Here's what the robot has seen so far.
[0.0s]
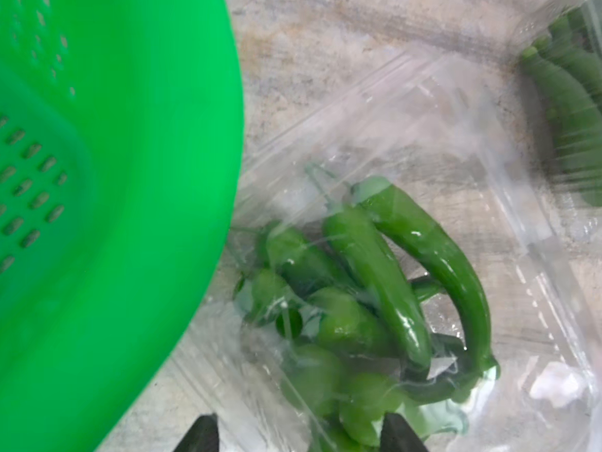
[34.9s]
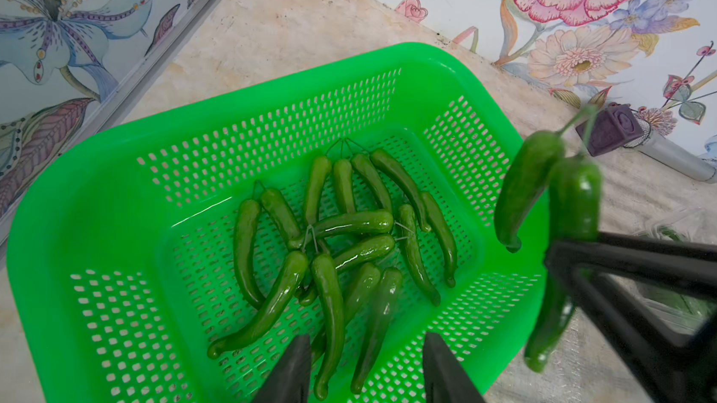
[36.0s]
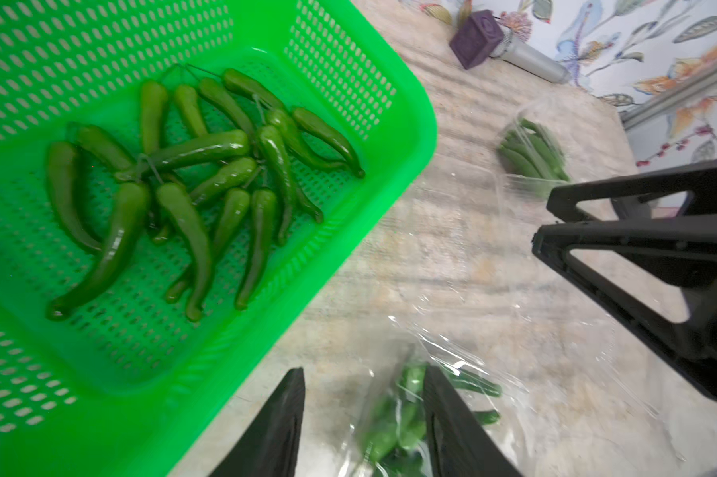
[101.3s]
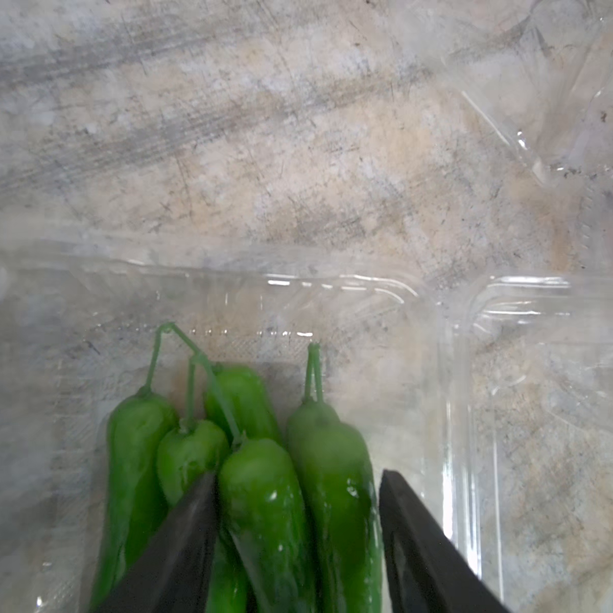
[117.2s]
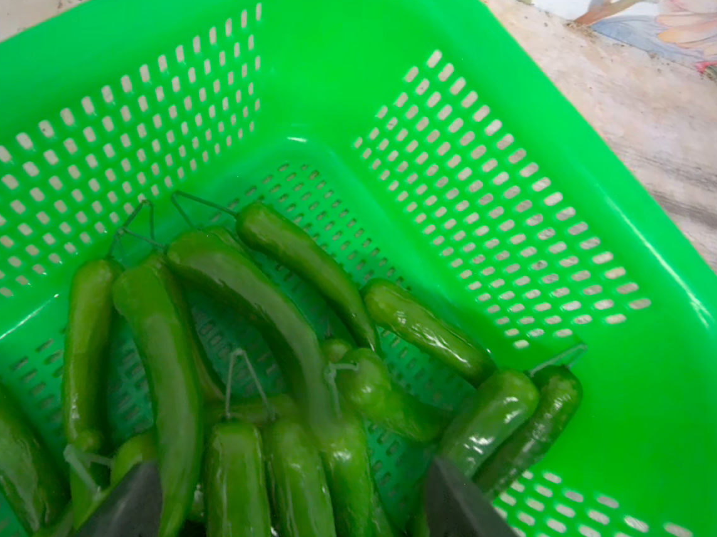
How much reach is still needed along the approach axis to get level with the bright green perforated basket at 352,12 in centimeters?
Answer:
12.9 centimetres
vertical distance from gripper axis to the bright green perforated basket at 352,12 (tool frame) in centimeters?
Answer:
9.1 centimetres up
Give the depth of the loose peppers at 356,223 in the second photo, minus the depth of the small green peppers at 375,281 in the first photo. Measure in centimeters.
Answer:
15.0 centimetres
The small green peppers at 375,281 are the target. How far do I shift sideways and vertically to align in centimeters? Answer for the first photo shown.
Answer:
2.6 centimetres right / 1.9 centimetres up
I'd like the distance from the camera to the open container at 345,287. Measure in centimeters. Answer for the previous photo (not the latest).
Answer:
15.1 centimetres
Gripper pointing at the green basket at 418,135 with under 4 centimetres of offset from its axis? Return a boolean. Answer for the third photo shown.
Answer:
false
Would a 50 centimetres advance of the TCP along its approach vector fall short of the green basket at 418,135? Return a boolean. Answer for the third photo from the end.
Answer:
false
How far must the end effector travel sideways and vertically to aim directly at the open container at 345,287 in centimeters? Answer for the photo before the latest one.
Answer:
1.9 centimetres right / 2.4 centimetres up
